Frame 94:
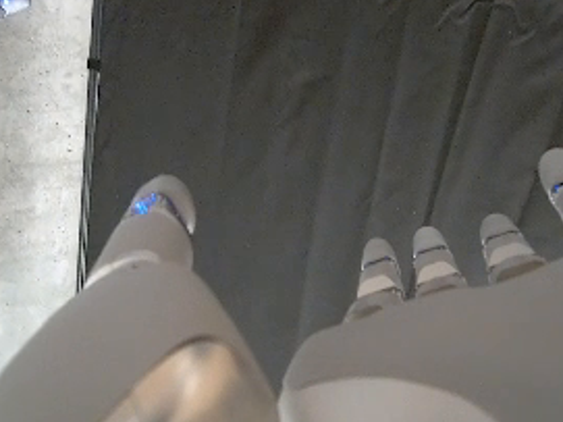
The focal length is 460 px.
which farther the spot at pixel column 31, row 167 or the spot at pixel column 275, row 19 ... The spot at pixel column 31, row 167.
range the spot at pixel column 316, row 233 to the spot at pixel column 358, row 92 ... 21 cm.
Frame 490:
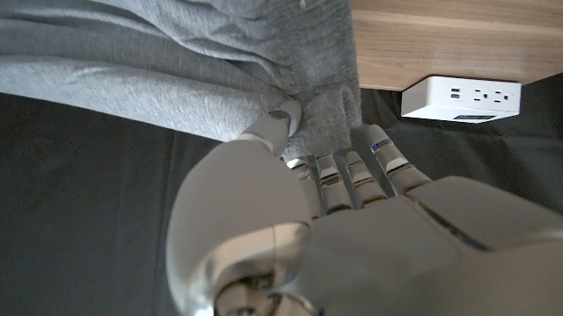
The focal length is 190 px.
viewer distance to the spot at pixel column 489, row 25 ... 21 cm.
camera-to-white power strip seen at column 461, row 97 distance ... 31 cm.
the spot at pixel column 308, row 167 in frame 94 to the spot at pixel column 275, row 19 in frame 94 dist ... 22 cm.
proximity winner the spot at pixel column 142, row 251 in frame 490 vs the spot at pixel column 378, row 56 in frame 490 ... The spot at pixel column 378, row 56 in frame 490.
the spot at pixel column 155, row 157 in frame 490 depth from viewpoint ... 37 cm.
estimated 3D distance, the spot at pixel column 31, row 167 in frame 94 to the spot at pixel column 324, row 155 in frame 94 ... 78 cm.
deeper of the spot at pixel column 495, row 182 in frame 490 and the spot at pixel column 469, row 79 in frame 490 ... The spot at pixel column 495, row 182 in frame 490.
